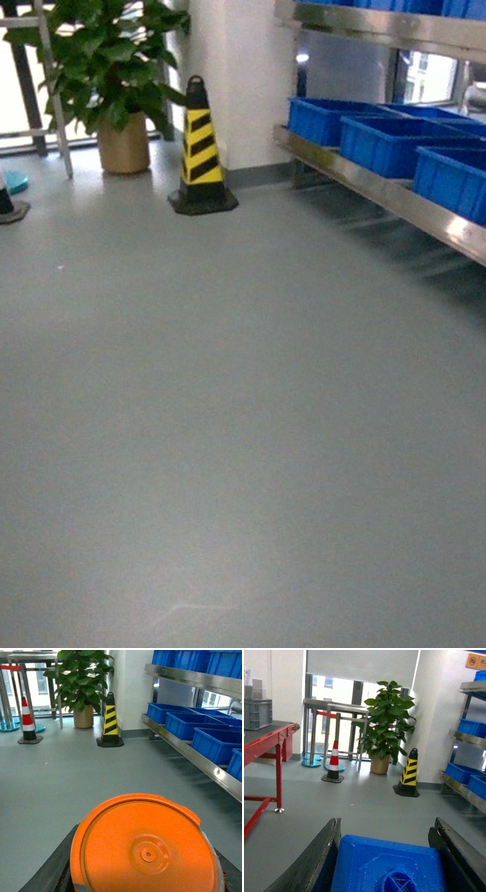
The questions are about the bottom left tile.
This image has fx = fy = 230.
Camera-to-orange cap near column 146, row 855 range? Approx. 6.7 cm.
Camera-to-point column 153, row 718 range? Approx. 264.2 cm.
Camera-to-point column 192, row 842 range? Approx. 6.6 cm.
